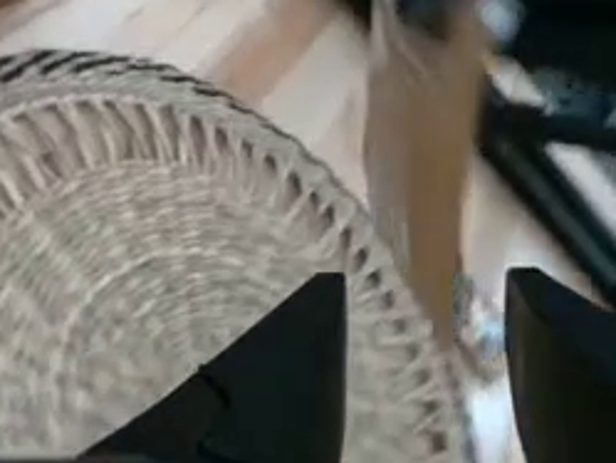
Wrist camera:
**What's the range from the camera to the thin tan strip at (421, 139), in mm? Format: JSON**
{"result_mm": 168}

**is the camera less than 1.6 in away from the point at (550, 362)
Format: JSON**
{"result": false}

